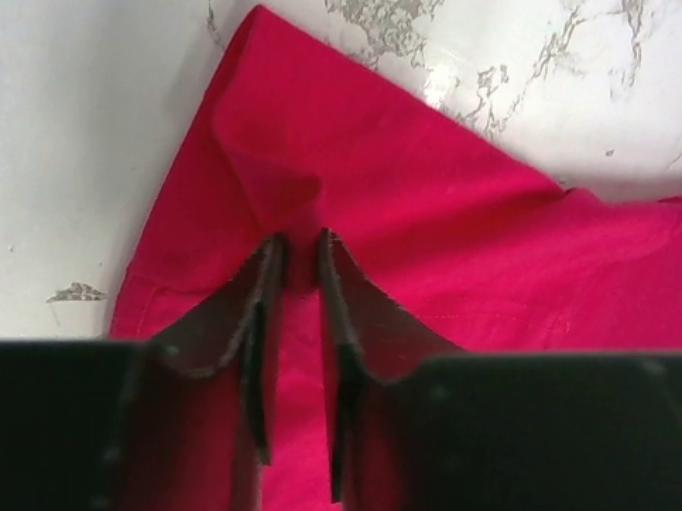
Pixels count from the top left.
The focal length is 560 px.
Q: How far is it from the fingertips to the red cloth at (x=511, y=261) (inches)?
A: 3.4 in.
